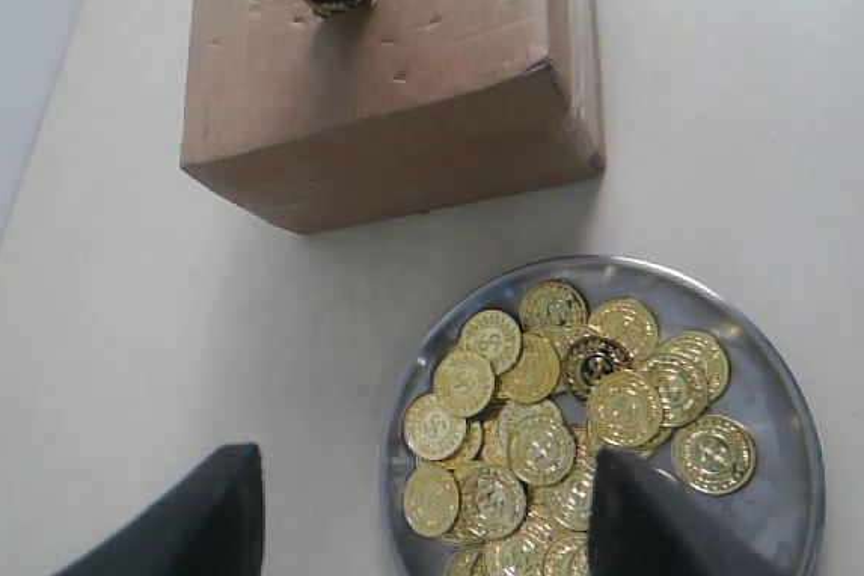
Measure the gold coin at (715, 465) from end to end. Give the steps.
Actual span ~ 3.3 cm
Edges: (715, 415), (715, 493)
Span in pixels = 493 - 415 = 78 px
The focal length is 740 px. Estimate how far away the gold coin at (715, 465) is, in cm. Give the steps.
Depth = focal length * actual span / span in pixels = 740 * 3.3 / 78 = 31.3 cm
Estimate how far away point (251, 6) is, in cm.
38.2
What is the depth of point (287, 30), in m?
0.366
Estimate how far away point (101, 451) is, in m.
0.502
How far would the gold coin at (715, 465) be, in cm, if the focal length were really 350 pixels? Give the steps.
Depth = focal length * actual span / span in pixels = 350 * 3.3 / 78 = 14.8 cm
